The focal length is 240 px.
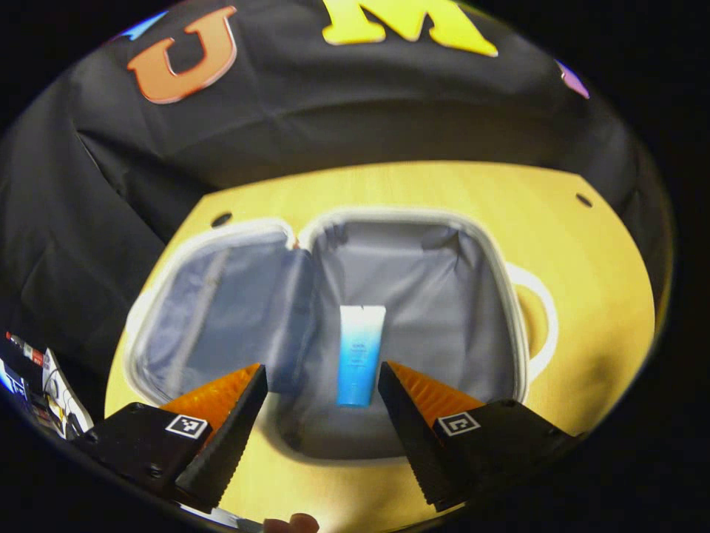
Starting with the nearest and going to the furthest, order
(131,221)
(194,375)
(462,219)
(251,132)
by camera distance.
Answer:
(194,375)
(462,219)
(251,132)
(131,221)

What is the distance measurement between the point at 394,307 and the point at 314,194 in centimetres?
29.2

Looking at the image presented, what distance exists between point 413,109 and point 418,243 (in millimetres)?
299

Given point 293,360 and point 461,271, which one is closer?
point 293,360

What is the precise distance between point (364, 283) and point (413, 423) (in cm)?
19.8

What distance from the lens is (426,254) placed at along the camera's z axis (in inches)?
11.22

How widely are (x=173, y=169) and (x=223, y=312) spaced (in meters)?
0.482

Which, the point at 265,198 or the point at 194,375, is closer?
the point at 194,375

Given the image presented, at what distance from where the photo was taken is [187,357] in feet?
0.608

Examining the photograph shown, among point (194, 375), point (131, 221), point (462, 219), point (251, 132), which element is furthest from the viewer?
point (131, 221)

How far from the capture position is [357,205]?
38.4 cm

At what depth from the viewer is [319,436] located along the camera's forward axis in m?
0.161

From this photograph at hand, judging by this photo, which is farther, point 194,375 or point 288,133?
point 288,133

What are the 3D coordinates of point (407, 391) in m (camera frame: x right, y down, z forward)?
(0.029, 0.071, 0.101)

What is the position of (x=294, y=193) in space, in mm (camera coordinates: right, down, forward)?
(-116, -164, 430)

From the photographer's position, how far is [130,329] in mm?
196

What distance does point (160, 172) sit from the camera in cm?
39.6

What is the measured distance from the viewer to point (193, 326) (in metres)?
0.209

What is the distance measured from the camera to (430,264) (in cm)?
27.6

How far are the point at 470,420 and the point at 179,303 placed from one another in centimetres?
31.0

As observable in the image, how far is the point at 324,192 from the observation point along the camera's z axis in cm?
42.1

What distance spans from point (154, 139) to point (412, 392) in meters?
0.671

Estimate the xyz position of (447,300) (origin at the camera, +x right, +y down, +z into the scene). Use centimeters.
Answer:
(10.4, 4.3, 24.5)
